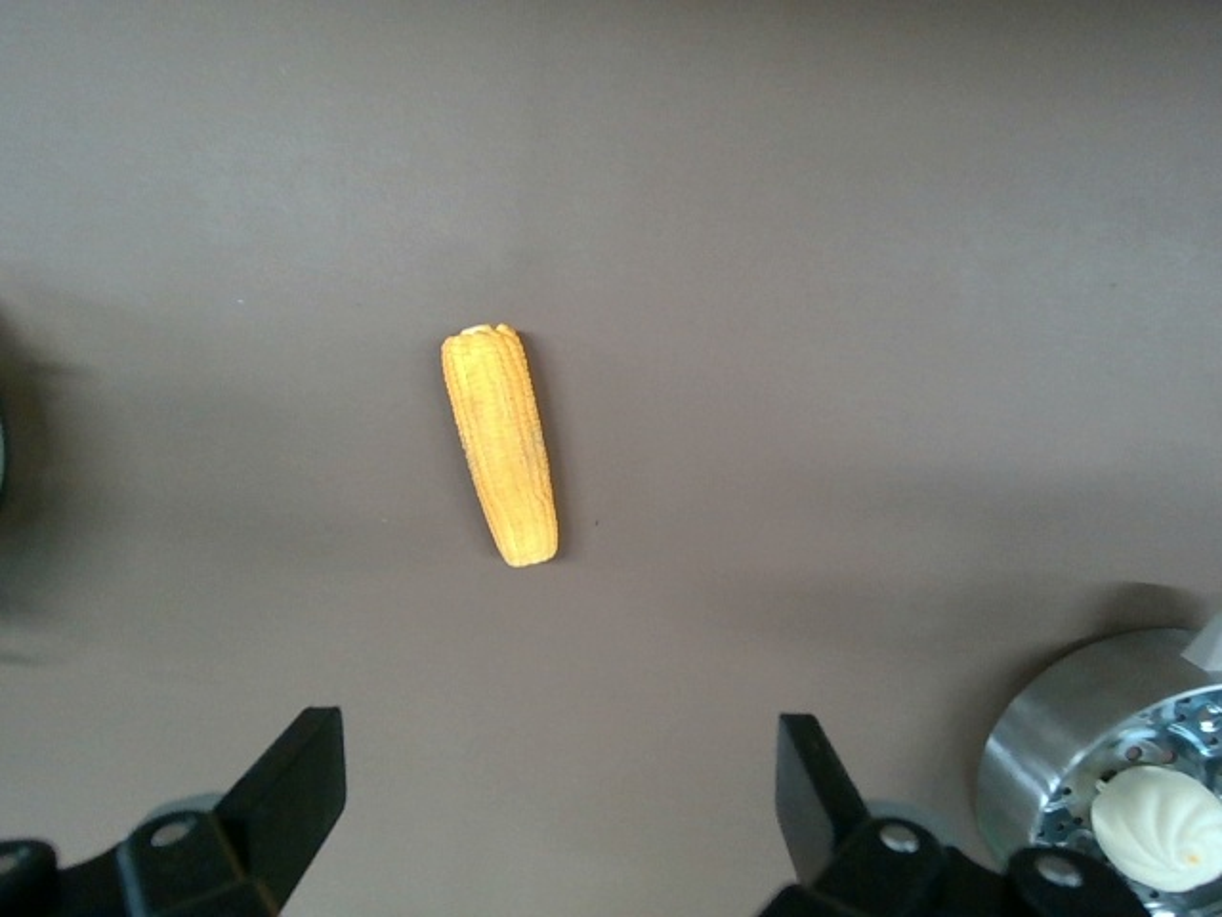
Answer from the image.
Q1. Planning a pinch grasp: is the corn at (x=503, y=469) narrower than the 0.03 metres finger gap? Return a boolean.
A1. false

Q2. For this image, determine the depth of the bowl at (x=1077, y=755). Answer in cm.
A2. 43.2 centimetres

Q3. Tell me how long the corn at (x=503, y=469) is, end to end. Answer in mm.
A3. 153 millimetres

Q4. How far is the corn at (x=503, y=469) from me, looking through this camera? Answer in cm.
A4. 45.6 centimetres

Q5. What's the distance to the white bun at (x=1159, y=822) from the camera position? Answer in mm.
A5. 478 millimetres

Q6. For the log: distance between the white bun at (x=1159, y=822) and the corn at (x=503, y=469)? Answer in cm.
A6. 48.4 centimetres

